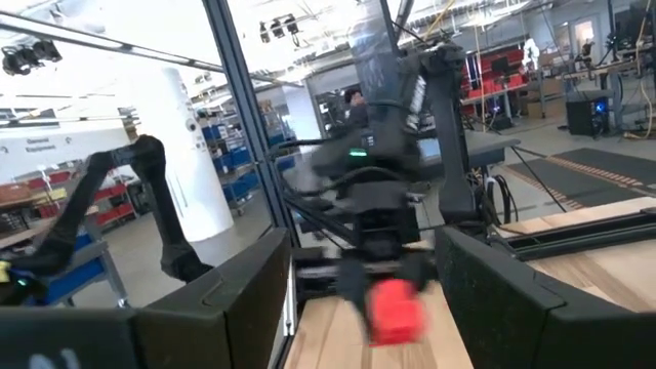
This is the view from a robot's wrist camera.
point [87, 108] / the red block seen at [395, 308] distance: 575 cm
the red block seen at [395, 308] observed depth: 29 cm
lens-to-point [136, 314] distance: 4 cm
